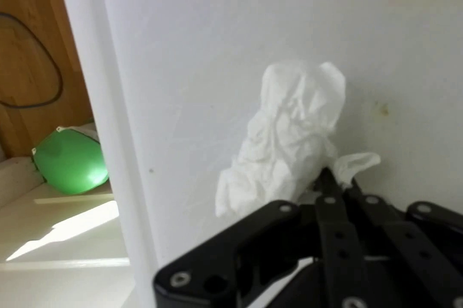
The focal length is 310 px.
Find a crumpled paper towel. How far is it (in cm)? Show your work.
Location: (286, 145)
Edge pixels: (263, 75), (301, 197)
Apparent size = √((301 − 263)² + (197 − 75)²) = 128 px
Real size ≈ 6.2 cm
Depth = focal length × real size ÷ apparent size = 310 × 6.2 ÷ 128 = 15.0 cm
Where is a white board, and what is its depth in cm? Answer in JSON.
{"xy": [447, 145], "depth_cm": 16.6}
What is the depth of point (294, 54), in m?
0.155
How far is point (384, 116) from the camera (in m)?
0.163
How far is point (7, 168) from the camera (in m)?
1.284
